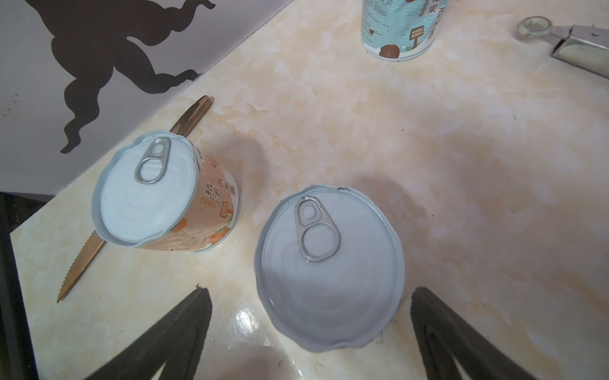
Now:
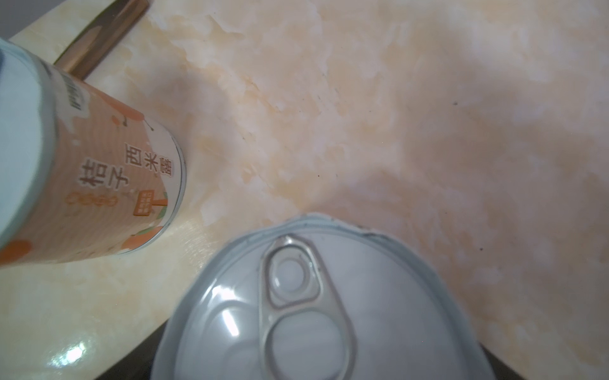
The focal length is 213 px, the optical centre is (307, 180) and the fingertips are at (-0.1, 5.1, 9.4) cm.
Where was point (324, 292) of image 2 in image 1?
[324, 216]
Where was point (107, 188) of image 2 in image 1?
[212, 197]
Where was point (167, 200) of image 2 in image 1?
[233, 210]
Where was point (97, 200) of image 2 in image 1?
[209, 203]
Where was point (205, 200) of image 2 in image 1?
[254, 210]
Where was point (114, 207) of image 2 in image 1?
[213, 208]
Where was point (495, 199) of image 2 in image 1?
[437, 183]
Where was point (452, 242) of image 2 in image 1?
[413, 214]
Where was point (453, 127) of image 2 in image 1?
[403, 143]
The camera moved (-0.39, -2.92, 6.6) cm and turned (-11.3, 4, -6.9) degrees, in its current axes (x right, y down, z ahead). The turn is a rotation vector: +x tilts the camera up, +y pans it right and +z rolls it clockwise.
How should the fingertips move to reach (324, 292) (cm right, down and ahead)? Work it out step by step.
Match in image 1: (324, 216)
Lens distortion: small
With the camera's turn undone = (324, 216) rotated by (11.3, -4, 6.9) degrees = (307, 175)
Shift in y = 175 − 292 = -117 px
Pixels from centre = 175 − 180 = -5 px
Depth = (focal length × move down − pixels from centre × move ahead) ÷ shift = (213 × (-2.92) − (-5) × 6.6) ÷ (-117) = (-621.96 − (-33)) ÷ (-117) = -588.96 ÷ (-117) = 5.0 cm
Right of the camera = (x − centre x) × depth ÷ focal length = (324 − 307) × 5.0 ÷ 213 = 0.4 cm
Down from the camera = (y − centre y) × depth ÷ focal length = (292 − 180) × 5.0 ÷ 213 = 2.6 cm
From the fingertips = (right, down, depth) − fingertips = (0.4, 2.6, 5.0) − (-0.1, 5.1, 9.4) = (0.5, -2.5, -4.4) cm
Would the fingertips close on that exact spot? no
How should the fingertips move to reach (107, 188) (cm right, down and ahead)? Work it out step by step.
Match in image 1: (212, 197)
Lens distortion: small
With the camera's turn undone = (212, 197) rotated by (11.3, -4, 6.9) degrees = (194, 142)
Shift in x = 194 − 107 = 87 px
Pixels from centre = 194 − 307 = -113 px
Depth = (focal length × move right − pixels from centre × move ahead) ÷ shift = (213 × (-0.39) − (-113) × 6.6) ÷ 87 = (-83.07 − (-745.8)) ÷ 87 = 662.73 ÷ 87 = 7.6 cm
Right of the camera = (x − centre x) × depth ÷ focal length = (107 − 307) × 7.6 ÷ 213 = -7.1 cm
Down from the camera = (y − centre y) × depth ÷ focal length = (188 − 180) × 7.6 ÷ 213 = 0.3 cm
From the fingertips = (right, down, depth) − fingertips = (-7.1, 0.3, 7.6) − (-0.1, 5.1, 9.4) = (-7.0, -4.8, -1.8) cm
Would the fingertips close on that exact spot? no
